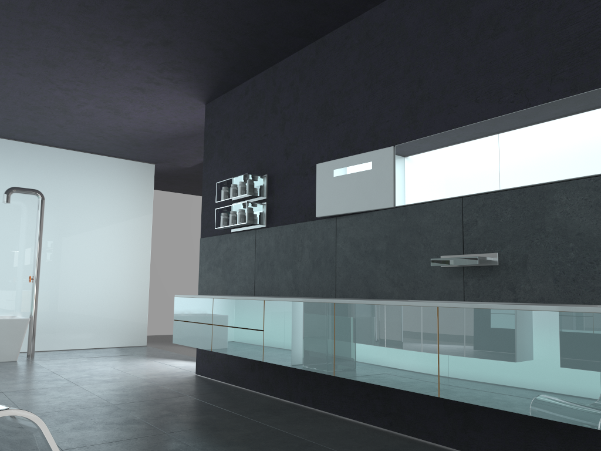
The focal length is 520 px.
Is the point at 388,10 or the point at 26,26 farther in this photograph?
the point at 26,26

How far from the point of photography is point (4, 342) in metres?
8.02

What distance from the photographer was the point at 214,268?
6844mm

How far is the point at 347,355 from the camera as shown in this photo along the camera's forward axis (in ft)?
12.2

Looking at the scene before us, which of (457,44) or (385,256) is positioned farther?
(385,256)

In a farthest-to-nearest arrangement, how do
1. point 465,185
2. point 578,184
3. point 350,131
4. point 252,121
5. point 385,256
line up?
point 252,121 > point 350,131 > point 385,256 > point 465,185 > point 578,184

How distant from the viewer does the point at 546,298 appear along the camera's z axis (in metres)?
3.35

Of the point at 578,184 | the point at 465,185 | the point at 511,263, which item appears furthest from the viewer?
the point at 465,185

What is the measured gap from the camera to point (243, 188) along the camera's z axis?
20.0 ft

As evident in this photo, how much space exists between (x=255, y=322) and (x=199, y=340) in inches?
42.7

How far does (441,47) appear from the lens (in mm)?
4194

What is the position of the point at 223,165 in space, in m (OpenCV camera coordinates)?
(-1.02, -0.94, 6.90)

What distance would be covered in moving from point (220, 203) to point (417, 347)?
13.8 feet

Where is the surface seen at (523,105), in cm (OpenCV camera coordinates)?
(154, -91, 360)

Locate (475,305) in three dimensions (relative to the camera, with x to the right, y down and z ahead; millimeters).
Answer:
(983, 387, 2930)

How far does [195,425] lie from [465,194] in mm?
2902

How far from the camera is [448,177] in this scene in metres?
4.00

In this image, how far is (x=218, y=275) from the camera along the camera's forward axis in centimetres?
674

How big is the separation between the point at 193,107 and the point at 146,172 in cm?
370

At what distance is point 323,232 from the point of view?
16.9 feet

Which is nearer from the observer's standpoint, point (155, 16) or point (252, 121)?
point (155, 16)

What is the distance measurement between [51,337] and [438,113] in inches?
326

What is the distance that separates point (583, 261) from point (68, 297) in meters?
8.99
